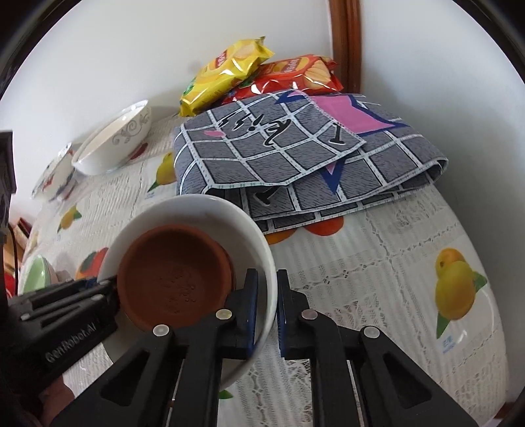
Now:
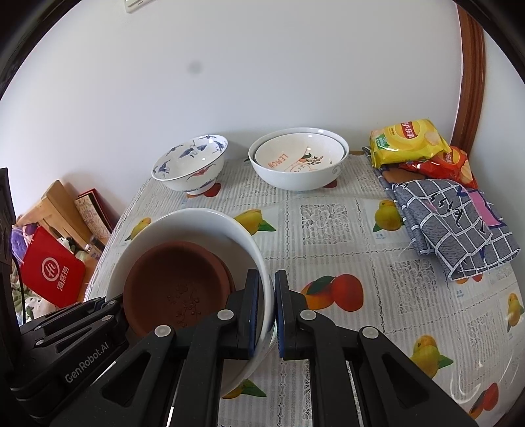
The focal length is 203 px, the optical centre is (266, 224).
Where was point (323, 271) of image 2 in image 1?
[93, 248]
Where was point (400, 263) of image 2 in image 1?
hidden
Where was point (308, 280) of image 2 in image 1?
[83, 258]
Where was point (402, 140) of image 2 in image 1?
[210, 73]
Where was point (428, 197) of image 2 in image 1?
[217, 123]
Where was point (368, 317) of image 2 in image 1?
hidden
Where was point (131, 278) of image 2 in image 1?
on the gripper
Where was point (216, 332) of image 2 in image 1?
on the gripper
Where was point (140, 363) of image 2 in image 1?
on the gripper
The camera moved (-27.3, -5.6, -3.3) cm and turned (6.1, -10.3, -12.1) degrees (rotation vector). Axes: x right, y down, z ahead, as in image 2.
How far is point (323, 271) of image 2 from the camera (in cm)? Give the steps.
Match in image 1: (93, 248)
Lens distortion: too large to triangulate
Estimated depth ≈ 26.3 cm
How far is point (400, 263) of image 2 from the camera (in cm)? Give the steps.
Match in image 1: hidden, so can't triangulate
Estimated depth ≈ 24.4 cm
